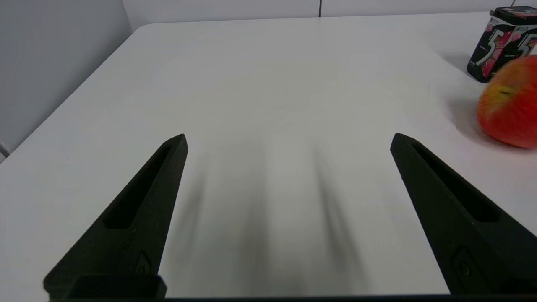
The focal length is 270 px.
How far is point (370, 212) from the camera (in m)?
0.213
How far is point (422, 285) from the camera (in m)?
0.170
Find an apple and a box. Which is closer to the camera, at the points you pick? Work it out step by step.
Apple: pixel (509, 102), depth ~ 23.9 cm
Box: pixel (501, 44), depth ~ 32.8 cm
Comparison: 23.9 < 32.8
Answer: apple
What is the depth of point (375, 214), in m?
0.212
